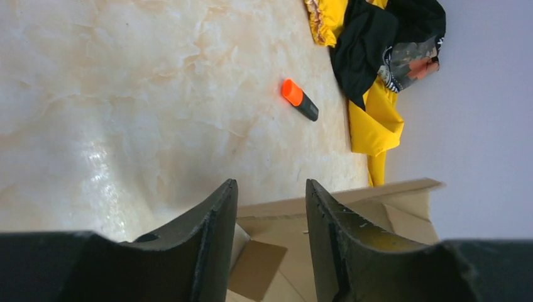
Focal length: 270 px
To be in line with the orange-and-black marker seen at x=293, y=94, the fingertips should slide 1.2 inches to the right.
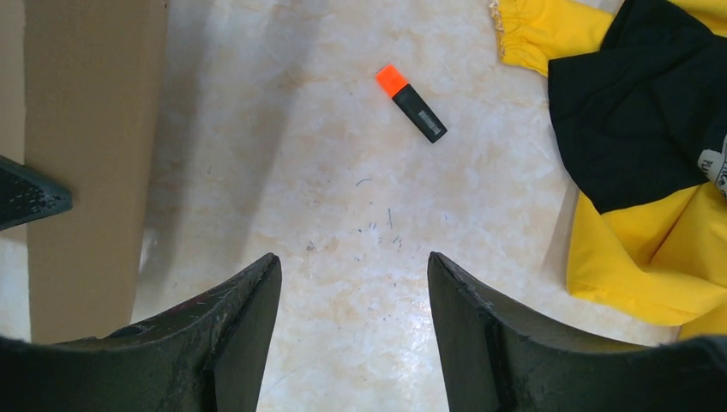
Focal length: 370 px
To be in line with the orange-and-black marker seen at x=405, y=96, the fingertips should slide 2.1 inches to the right.
